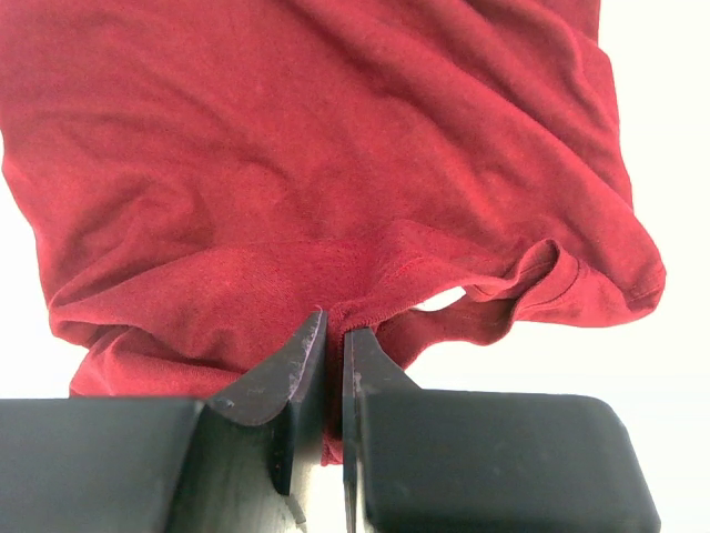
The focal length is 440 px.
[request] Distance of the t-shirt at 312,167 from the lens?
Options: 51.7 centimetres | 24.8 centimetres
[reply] 24.8 centimetres
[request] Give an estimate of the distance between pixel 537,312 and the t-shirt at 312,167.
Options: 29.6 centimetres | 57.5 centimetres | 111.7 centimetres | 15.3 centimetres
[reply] 15.3 centimetres
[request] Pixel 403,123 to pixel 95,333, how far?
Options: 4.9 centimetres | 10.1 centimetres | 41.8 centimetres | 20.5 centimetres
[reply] 20.5 centimetres
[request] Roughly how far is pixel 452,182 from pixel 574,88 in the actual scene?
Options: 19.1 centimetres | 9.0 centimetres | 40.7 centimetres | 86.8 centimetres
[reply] 9.0 centimetres
